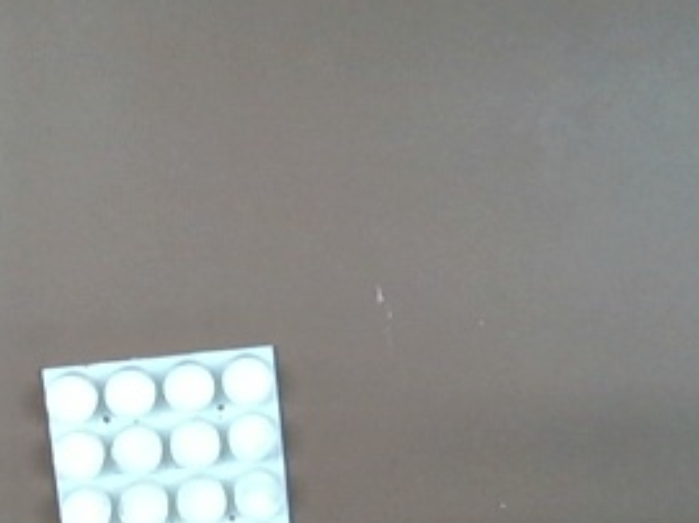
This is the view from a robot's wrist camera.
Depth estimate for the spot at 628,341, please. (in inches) Roughly 22.8 inches
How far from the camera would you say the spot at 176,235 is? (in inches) Roughly 21.2 inches
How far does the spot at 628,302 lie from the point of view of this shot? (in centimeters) Roughly 57.9 centimeters
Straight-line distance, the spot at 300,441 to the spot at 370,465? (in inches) Roughly 1.6 inches
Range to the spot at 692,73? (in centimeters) Roughly 58.0 centimeters
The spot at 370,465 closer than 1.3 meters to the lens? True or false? True
